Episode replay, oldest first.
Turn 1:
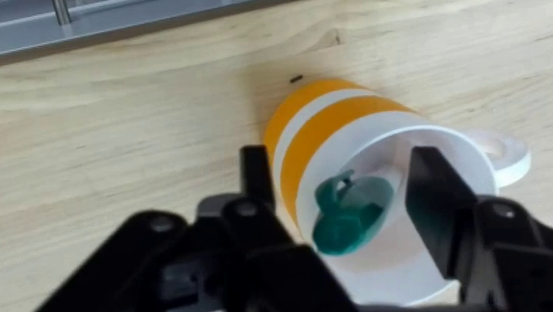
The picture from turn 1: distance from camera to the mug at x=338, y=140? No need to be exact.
8 in
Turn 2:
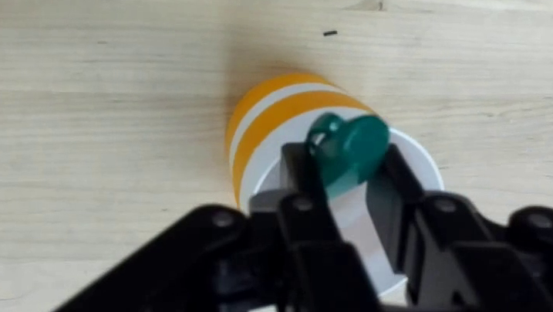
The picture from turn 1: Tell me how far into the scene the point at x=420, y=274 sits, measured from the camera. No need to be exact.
9 in
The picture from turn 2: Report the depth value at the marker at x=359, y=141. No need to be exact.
6 in
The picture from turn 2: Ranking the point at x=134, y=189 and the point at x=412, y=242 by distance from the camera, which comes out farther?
the point at x=134, y=189
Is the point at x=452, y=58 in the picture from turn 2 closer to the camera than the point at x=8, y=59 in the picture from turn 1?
no
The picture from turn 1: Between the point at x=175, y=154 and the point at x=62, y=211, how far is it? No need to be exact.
2 in
